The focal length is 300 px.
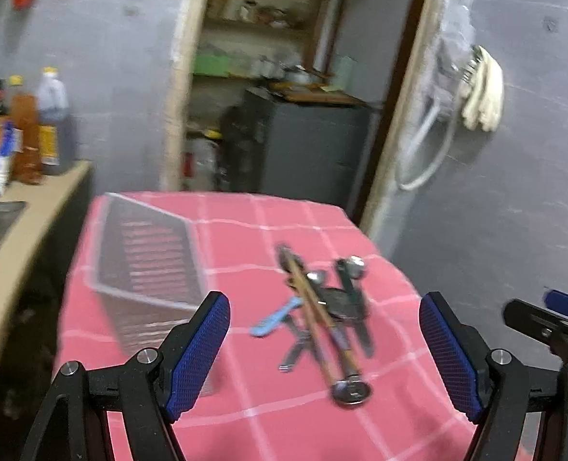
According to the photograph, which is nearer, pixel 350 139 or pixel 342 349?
pixel 342 349

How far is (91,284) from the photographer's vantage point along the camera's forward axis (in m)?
0.139

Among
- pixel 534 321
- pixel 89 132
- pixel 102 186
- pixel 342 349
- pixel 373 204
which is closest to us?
pixel 534 321

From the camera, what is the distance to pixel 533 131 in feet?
1.715

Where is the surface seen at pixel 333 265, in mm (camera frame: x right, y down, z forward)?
(77, 56, 459)

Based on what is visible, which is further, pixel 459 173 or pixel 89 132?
pixel 459 173

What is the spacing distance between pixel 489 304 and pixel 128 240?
2.891 feet

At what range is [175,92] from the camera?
62.3cm

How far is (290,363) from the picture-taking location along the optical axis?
298 mm

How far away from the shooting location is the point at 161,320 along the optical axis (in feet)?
0.555

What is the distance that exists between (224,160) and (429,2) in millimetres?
1360

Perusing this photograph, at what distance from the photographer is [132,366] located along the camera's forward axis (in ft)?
0.233

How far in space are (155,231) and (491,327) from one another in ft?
2.887

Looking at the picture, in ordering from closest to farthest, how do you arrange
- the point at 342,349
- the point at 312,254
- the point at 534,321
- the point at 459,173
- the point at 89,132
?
the point at 534,321, the point at 342,349, the point at 312,254, the point at 89,132, the point at 459,173

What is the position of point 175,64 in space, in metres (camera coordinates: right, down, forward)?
(-0.270, -0.383, 0.585)

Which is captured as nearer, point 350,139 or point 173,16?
point 173,16

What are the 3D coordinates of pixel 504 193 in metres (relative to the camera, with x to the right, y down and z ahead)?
(0.596, -0.096, 0.636)

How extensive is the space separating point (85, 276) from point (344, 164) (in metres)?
1.182

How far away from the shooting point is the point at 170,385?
0.068 metres

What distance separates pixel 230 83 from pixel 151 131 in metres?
1.352

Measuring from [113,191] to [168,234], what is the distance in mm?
573

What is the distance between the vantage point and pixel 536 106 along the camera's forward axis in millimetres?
498

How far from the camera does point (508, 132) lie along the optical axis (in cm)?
59.7
